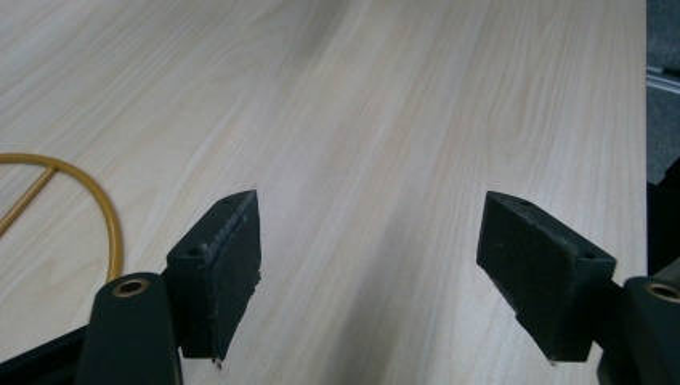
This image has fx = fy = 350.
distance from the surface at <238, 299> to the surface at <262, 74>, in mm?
around 172 millimetres
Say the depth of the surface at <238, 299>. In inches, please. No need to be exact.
around 3 inches
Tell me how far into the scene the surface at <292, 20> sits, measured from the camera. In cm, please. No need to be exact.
around 25 centimetres
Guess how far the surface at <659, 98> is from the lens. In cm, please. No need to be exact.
around 114 centimetres
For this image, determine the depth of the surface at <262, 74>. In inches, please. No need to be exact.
around 9 inches
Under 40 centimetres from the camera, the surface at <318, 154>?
yes
